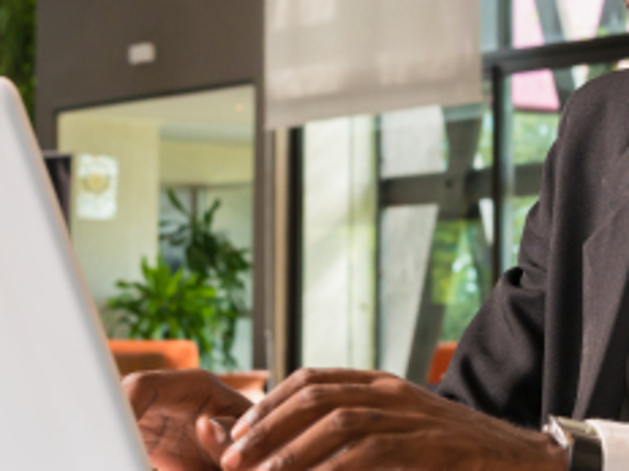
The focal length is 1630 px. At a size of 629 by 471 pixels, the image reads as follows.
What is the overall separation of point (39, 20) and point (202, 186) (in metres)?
1.72

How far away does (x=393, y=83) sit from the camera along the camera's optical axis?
24.8 ft

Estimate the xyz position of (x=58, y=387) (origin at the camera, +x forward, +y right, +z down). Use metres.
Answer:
(0.99, -0.15, 0.09)

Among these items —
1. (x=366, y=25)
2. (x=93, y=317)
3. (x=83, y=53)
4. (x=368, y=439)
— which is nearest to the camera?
(x=93, y=317)

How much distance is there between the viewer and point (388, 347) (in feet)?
26.5

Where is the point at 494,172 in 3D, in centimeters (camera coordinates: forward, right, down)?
(751, 83, -29)

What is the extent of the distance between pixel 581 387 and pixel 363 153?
6.42 metres

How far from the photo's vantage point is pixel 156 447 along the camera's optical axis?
4.70ft

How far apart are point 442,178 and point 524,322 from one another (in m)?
5.86

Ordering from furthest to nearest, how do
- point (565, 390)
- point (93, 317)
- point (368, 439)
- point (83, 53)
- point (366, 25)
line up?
point (83, 53), point (366, 25), point (565, 390), point (368, 439), point (93, 317)

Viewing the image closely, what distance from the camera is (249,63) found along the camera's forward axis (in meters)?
8.47

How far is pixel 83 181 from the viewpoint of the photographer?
942 centimetres

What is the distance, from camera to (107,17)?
31.0 ft

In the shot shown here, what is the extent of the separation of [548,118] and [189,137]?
257cm

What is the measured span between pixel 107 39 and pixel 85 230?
1115 millimetres

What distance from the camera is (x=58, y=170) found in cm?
220

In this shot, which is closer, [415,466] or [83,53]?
[415,466]

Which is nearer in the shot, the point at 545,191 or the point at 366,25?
the point at 545,191

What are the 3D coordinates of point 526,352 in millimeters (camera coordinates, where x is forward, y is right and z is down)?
(1881, 243, 133)

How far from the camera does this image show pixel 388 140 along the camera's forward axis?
8041mm

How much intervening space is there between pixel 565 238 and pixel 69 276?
1.02 m

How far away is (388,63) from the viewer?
7574 mm
